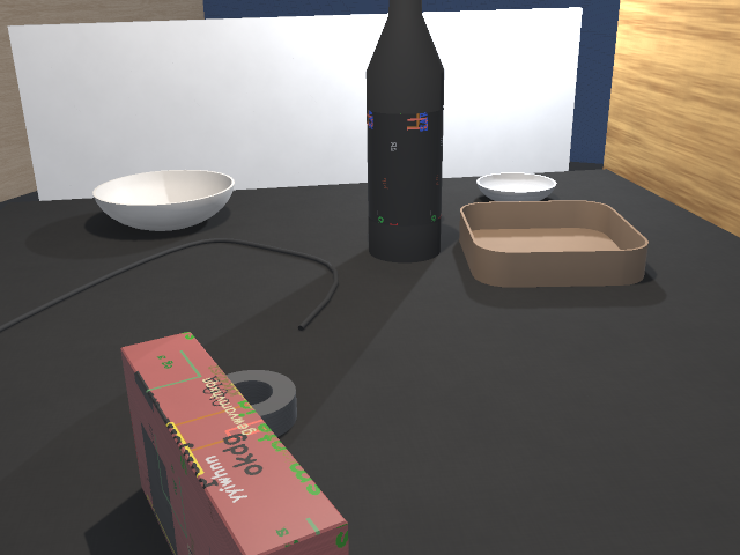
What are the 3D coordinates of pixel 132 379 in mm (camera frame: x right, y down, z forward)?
(-122, 52, 381)

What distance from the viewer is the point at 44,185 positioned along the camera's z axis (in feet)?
3.855

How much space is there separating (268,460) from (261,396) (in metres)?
0.211

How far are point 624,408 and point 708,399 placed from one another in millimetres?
60

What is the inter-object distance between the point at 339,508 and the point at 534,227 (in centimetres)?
51.9

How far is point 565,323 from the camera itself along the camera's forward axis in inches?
24.69

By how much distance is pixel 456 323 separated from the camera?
2.065 ft

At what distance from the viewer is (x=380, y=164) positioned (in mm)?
735

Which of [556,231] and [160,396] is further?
[556,231]

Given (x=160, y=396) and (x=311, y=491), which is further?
(x=160, y=396)

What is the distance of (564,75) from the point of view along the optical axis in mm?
1242

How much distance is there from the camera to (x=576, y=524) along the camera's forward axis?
39.8cm

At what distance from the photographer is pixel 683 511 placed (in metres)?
0.407

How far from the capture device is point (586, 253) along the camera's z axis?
689 mm

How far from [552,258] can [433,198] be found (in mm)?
135

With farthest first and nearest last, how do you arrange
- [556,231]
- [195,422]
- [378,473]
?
[556,231] > [378,473] > [195,422]

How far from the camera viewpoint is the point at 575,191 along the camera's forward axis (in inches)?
39.63

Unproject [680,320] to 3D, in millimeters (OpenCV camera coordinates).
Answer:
(257, 36, 629)

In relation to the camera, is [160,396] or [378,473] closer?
[160,396]

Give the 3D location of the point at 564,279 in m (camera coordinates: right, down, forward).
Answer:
(0.180, 0.002, 0.698)

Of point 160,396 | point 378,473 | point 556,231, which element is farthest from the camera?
point 556,231

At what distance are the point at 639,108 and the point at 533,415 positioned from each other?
656mm

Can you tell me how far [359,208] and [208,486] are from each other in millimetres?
685
